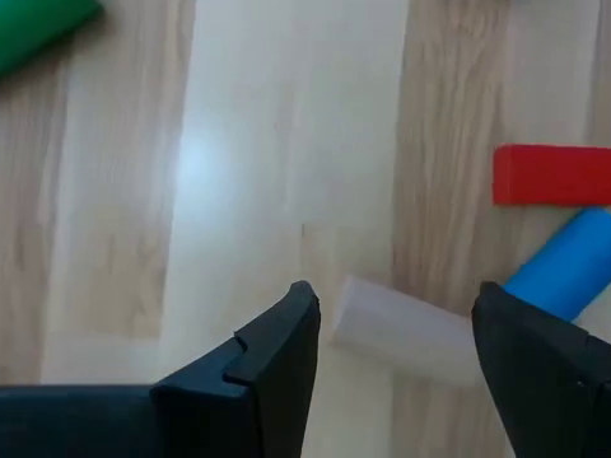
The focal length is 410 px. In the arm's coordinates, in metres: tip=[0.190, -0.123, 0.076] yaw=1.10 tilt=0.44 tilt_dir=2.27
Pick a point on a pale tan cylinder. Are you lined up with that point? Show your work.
Pale tan cylinder: at (397, 333)
Spot straight below the gripper: (353, 286)
Error right in the picture ≈ 0.018 m
Error up in the picture ≈ -0.020 m
Picture right, in the arm's axes = (cos(yaw), sin(yaw)) = (cos(1.10), sin(1.10)) = (0.454, 0.891)
Picture up, in the arm's axes = (-sin(yaw), cos(yaw)) = (-0.891, 0.454)
Move = error right × picture right + error up × picture up = 0.018 × (0.454, 0.891) + (-0.020) × (-0.891, 0.454) = (0.026, 0.007) m
New position = tip + move = (0.190, -0.123) + (0.026, 0.007) = (0.216, -0.116) m
Length of the move = √(0.026² + 0.007²) = 0.027 m
Lined up (within 0.02 m)? 0.027 ≥ 0.02, so no
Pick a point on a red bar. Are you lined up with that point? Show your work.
Red bar: at (578, 176)
Spot straight below the gripper: (353, 286)
Error right in the picture ≈ 0.095 m
Error up in the picture ≈ 0.046 m
Picture right, in the arm's axes = (cos(yaw), sin(yaw)) = (cos(1.10), sin(1.10)) = (0.454, 0.891)
Picture up, in the arm's axes = (-sin(yaw), cos(yaw)) = (-0.891, 0.454)
Move = error right × picture right + error up × picture up = 0.095 × (0.454, 0.891) + 0.046 × (-0.891, 0.454) = (0.002, 0.106) m
New position = tip + move = (0.190, -0.123) + (0.002, 0.106) = (0.192, -0.017) m
Length of the move = √(0.002² + 0.106²) = 0.106 m
Lined up (within 0.02 m)? 0.106 ≥ 0.02, so no
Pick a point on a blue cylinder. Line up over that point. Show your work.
Blue cylinder: at (577, 265)
Spot straight below the gripper: (353, 286)
Error right in the picture ≈ 0.088 m
Error up in the picture ≈ 0.009 m
Picture right, in the arm's axes = (cos(yaw), sin(yaw)) = (cos(1.10), sin(1.10)) = (0.454, 0.891)
Picture up, in the arm's axes = (-sin(yaw), cos(yaw)) = (-0.891, 0.454)
Move = error right × picture right + error up × picture up = 0.088 × (0.454, 0.891) + 0.009 × (-0.891, 0.454) = (0.032, 0.082) m
New position = tip + move = (0.190, -0.123) + (0.032, 0.082) = (0.222, -0.041) m
Length of the move = √(0.032² + 0.082²) = 0.088 m
Lined up already (within 0.02 m)? 0.088 ≥ 0.02, so no
